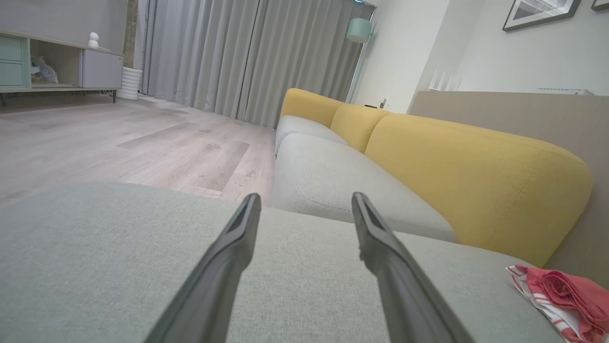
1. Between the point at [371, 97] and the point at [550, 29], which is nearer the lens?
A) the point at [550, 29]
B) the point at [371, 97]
A)
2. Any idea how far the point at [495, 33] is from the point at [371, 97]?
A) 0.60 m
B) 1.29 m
B)
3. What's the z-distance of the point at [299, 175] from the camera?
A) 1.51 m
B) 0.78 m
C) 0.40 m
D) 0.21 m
B)
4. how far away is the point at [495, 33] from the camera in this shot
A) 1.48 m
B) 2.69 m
A)
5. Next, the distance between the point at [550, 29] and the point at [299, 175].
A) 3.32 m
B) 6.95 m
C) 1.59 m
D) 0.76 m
C)
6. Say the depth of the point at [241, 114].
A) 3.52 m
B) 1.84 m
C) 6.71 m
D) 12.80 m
A)
